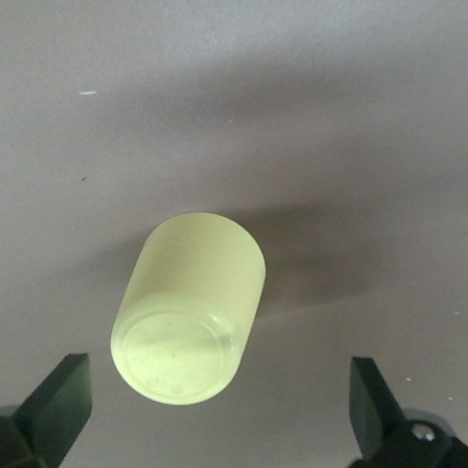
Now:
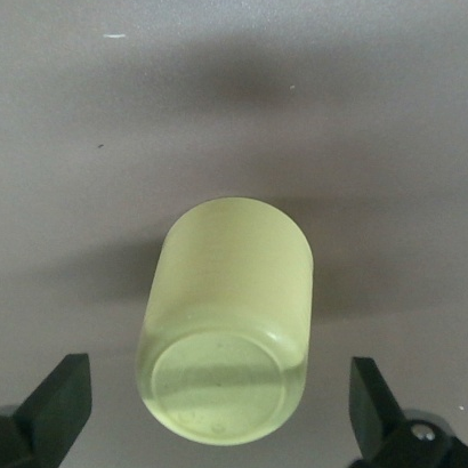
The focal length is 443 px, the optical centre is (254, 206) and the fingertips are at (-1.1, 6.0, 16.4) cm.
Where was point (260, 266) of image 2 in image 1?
[206, 265]
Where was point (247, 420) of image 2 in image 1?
[198, 382]
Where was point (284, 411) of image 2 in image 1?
[226, 374]
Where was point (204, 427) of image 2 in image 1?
[167, 390]
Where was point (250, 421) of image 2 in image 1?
[201, 383]
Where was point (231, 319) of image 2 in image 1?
[177, 304]
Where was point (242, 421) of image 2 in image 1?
[195, 384]
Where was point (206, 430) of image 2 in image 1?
[168, 393]
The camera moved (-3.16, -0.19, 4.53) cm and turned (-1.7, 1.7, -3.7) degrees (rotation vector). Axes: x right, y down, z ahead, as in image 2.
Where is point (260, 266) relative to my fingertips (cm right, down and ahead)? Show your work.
Same point in image 1: (206, 265)
Lens distortion: small
Corrected for the turn = (206, 265) rotated by (1.7, -1.7, 3.7) degrees = (190, 248)
Parallax in x = 190 - 260 = -70 px
Pixels from centre = 190 - 254 = -64 px
Depth = (focal length * move right - pixels from centre * move ahead) / parallax = (443 * (-3.16) - (-64) * 4.53) / (-70) = (-1399.88 - (-289.92)) / (-70) = -1109.96 / (-70) = 15.9 cm
Right of the camera = (x - centre x) * depth / focal length = (260 - 254) * 15.9 / 443 = 0.2 cm
Down from the camera = (y - centre y) * depth / focal length = (266 - 206) * 15.9 / 443 = 2.2 cm
From the fingertips = (right, down, depth) - fingertips = (0.2, 2.2, 15.9) - (-1.1, 6.0, 16.4) = (1.3, -3.8, -0.5) cm
Between the fingers? no
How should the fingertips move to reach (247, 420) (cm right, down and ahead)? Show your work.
Same point in image 1: (198, 382)
Lens distortion: small
Corrected for the turn = (198, 382) rotated by (1.7, -1.7, 3.7) degrees = (175, 363)
Parallax in x = 175 - 247 = -72 px
Pixels from centre = 175 - 254 = -79 px
Depth = (focal length * move right - pixels from centre * move ahead) / parallax = (443 * (-3.16) - (-79) * 4.53) / (-72) = (-1399.88 - (-357.87)) / (-72) = -1042.01 / (-72) = 14.5 cm
Right of the camera = (x - centre x) * depth / focal length = (247 - 254) * 14.5 / 443 = -0.2 cm
Down from the camera = (y - centre y) * depth / focal length = (420 - 206) * 14.5 / 443 = 7.0 cm
From the fingertips = (right, down, depth) - fingertips = (-0.2, 7.0, 14.5) - (-1.1, 6.0, 16.4) = (0.9, 1.0, -1.9) cm
Between the fingers? yes
